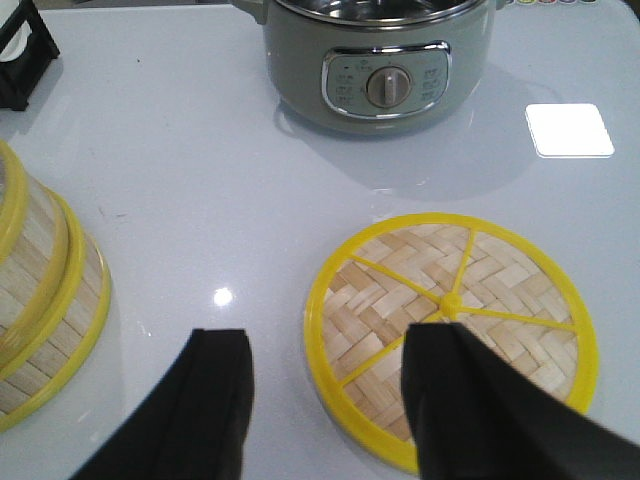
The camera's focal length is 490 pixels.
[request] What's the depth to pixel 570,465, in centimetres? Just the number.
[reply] 6.2
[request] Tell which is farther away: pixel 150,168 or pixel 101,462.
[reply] pixel 150,168
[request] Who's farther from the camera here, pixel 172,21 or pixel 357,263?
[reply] pixel 172,21
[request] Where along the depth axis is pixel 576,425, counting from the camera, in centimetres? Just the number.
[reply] 7.0
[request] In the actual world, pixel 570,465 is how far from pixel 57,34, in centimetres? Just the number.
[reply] 80.5
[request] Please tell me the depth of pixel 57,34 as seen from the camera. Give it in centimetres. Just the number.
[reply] 69.5
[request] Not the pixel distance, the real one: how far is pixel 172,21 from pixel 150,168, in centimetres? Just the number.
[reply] 28.9
